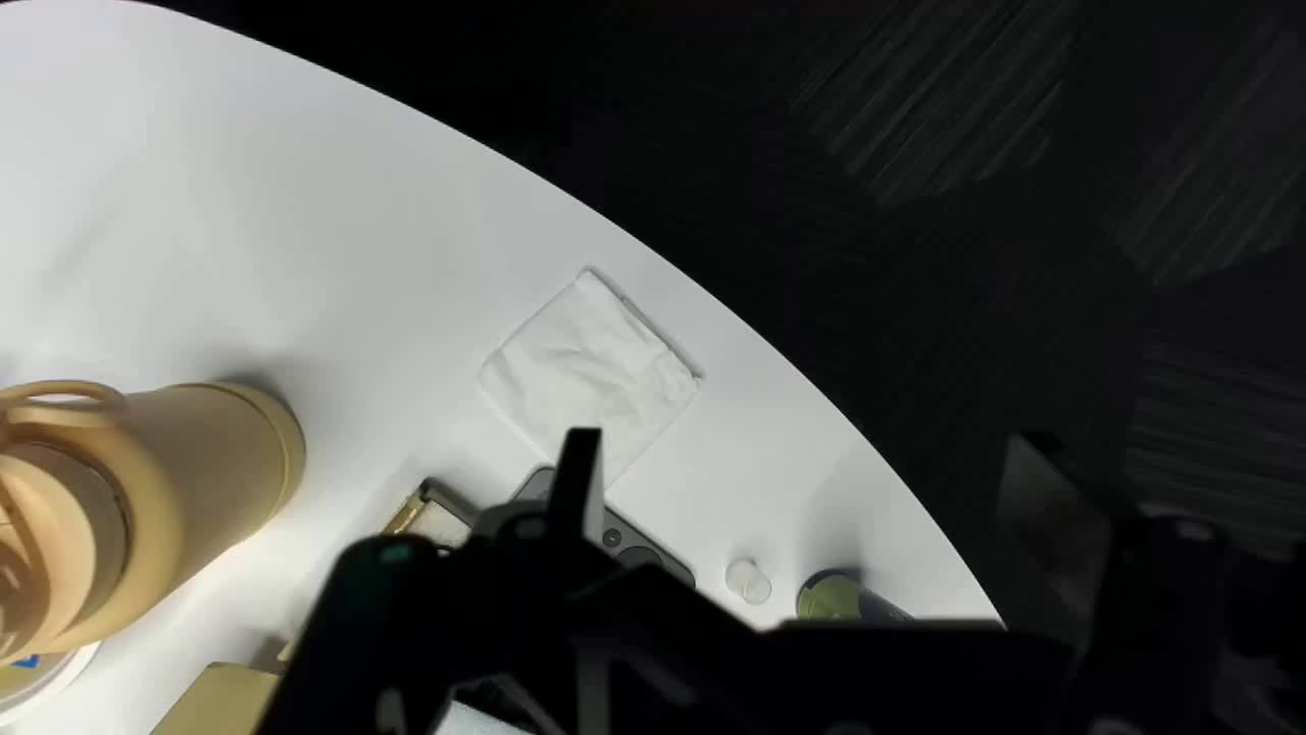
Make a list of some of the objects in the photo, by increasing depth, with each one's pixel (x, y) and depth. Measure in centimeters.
- beige thermos bottle: [110, 500]; 24.8 cm
- white round container: [21, 691]; 39.2 cm
- folded white cloth: [586, 358]; 49.5 cm
- small white cap: [744, 577]; 52.5 cm

